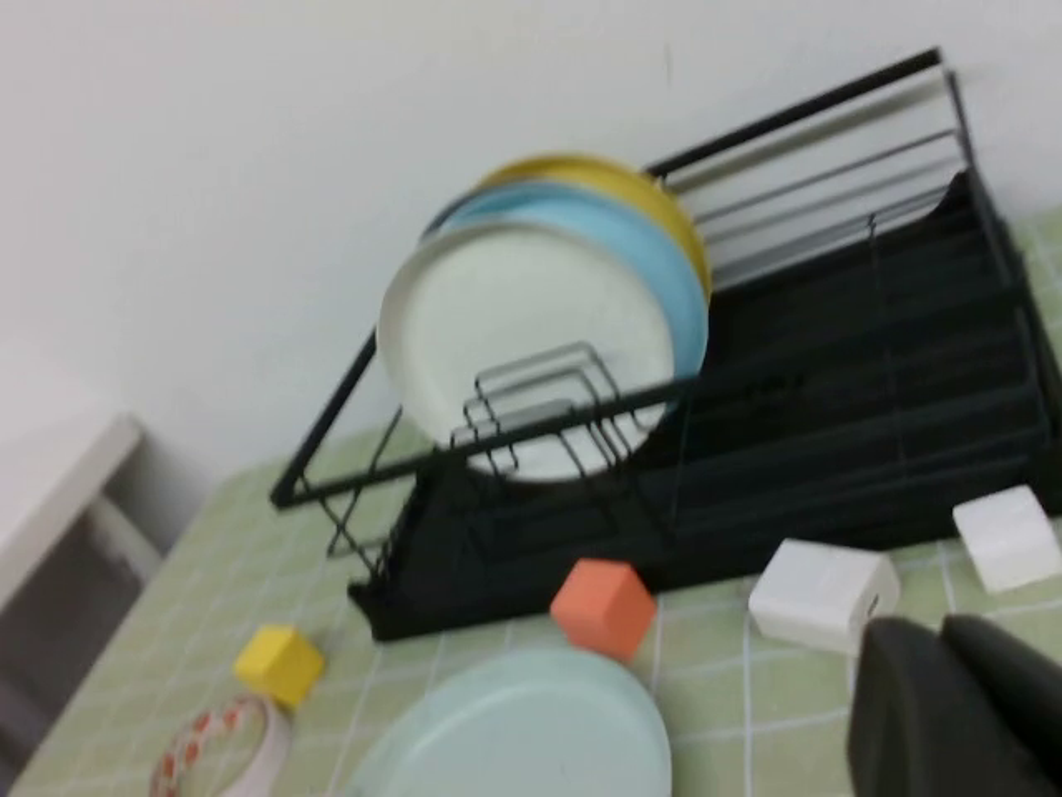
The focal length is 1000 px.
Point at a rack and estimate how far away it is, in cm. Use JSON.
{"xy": [875, 386], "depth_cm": 57.7}
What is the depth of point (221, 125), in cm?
78.6
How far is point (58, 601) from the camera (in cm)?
108.8
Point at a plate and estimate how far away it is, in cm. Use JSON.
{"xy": [558, 723], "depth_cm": 52.1}
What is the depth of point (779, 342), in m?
0.676
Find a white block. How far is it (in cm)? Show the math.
Location: (817, 593)
Endpoints: (814, 647), (834, 546)
Span in pixels = √((834 - 814)² + (647 - 546)²) = 103 px
Actual span ≈ 4.9 cm
Depth = focal length × actual span / span in pixels = 1000 × 4.9 / 103 = 47.6 cm
